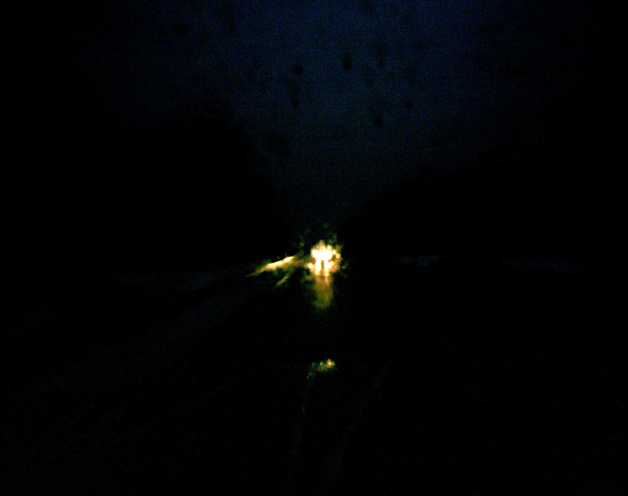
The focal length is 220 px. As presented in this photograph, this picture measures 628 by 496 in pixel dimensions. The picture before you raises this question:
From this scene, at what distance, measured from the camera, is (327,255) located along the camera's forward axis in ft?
106

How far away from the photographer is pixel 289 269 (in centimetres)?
1698

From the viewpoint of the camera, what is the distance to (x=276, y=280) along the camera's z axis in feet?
36.7

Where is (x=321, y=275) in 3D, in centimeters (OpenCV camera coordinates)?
(44, 161, 1450)

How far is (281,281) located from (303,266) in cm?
833

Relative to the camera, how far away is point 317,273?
15702 mm

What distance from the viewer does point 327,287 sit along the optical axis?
9.63 m

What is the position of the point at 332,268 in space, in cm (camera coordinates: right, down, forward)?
(154, 156, 1920)

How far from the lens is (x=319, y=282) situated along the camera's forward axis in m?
11.1

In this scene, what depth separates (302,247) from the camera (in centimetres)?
6019

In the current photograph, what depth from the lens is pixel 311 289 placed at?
942 centimetres

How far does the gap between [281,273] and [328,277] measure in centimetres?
299

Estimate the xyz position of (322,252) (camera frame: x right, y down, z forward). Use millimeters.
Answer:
(1123, 340, 32454)

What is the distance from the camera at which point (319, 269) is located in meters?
18.4

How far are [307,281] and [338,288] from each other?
7.95ft
